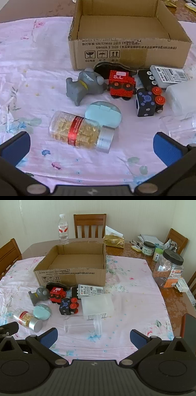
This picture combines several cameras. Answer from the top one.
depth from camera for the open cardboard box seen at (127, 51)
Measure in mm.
The open cardboard box seen at (127, 51) sits about 359 millimetres away.
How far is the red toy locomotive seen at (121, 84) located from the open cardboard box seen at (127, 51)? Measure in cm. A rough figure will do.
My estimate is 7 centimetres.
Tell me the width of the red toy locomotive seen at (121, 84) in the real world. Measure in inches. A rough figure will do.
Roughly 2 inches.
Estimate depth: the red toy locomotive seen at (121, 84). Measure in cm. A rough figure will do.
Maybe 33 centimetres.
